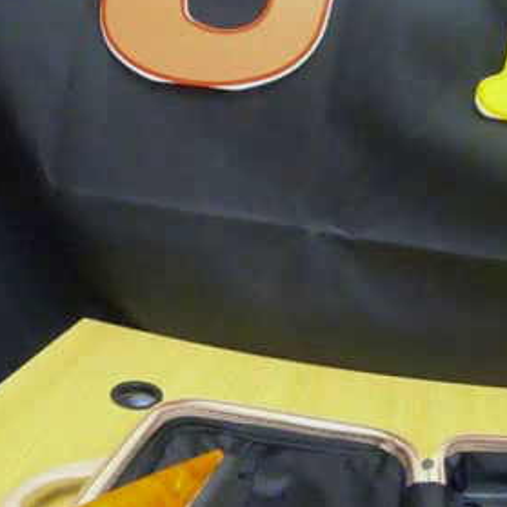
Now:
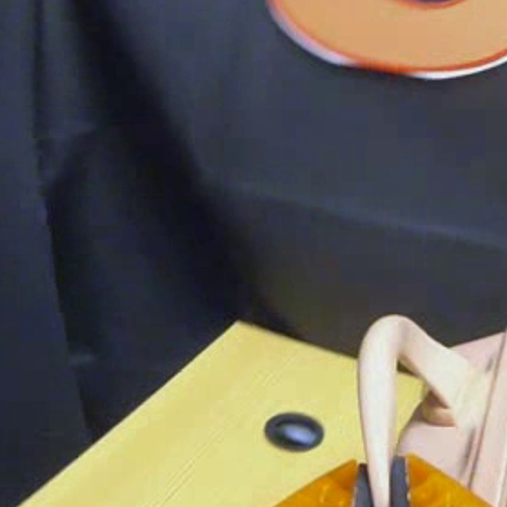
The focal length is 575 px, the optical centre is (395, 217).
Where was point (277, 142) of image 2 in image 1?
[107, 150]
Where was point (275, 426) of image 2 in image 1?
[119, 392]
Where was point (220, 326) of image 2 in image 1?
[67, 323]
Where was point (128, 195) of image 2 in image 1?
out of view
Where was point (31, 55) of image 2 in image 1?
out of view
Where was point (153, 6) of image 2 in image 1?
[9, 39]
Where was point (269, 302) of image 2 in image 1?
[107, 292]
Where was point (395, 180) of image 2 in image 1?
[203, 175]
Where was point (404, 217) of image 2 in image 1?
[212, 206]
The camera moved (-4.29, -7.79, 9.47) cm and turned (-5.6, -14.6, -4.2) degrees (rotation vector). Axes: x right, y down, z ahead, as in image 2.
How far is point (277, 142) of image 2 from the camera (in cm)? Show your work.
In image 1: (107, 150)
Lens distortion: too large to triangulate
Estimated depth ~ 50.9 cm
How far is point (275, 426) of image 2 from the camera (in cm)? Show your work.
In image 1: (119, 392)
Lens distortion: too large to triangulate
Estimated depth ~ 44.4 cm
